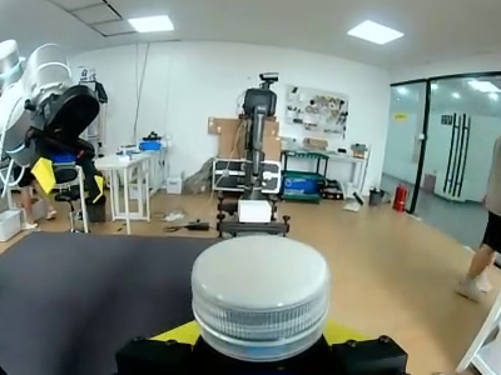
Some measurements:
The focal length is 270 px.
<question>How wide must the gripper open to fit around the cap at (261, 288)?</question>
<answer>4.2 centimeters</answer>
